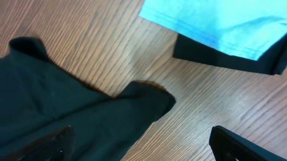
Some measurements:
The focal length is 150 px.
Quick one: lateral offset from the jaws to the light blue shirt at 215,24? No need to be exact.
10 centimeters to the right
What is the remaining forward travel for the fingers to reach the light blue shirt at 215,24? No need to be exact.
14 centimeters
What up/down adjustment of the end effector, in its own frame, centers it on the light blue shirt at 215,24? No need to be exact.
6 centimeters up
